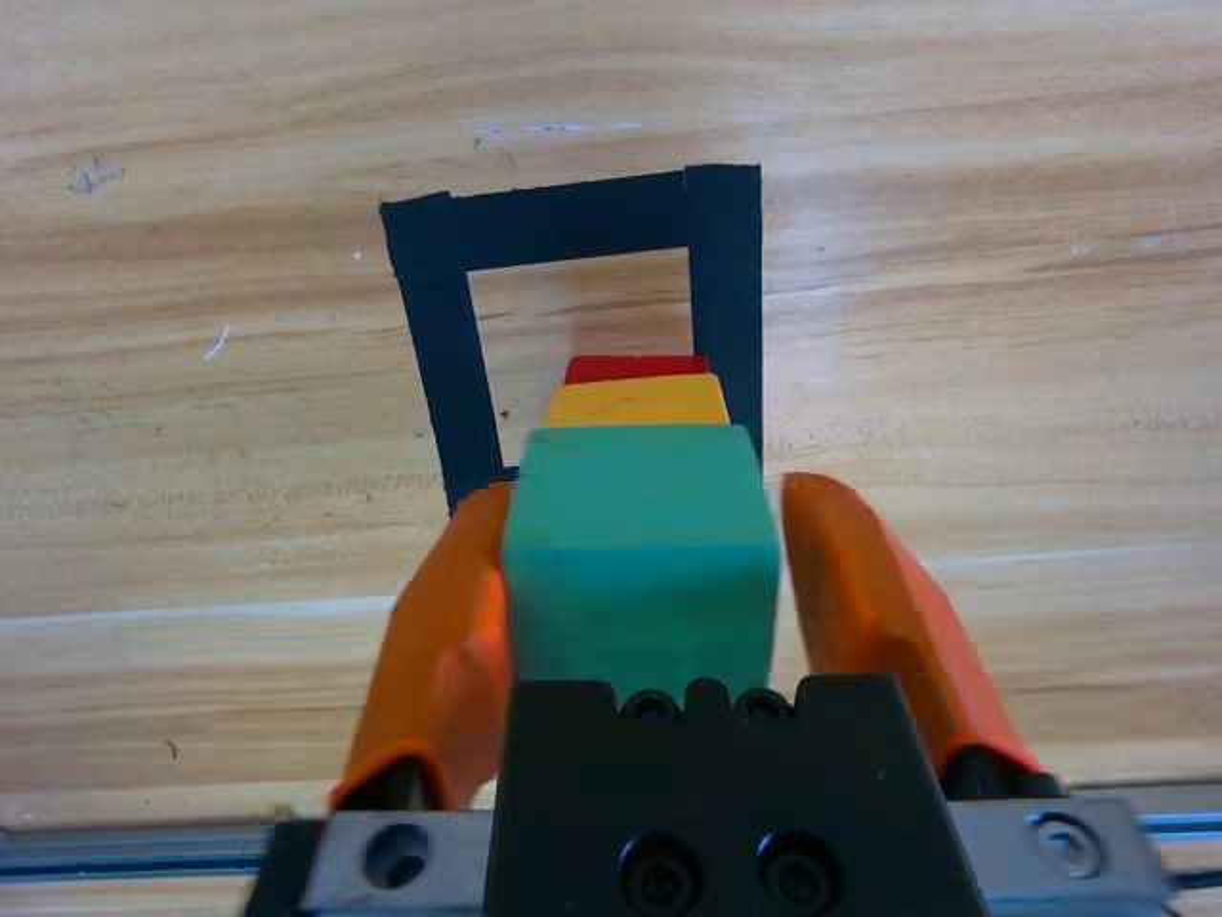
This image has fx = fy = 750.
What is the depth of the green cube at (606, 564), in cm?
10.9
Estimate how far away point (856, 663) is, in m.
0.100
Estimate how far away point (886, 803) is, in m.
0.066
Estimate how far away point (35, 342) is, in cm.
22.6
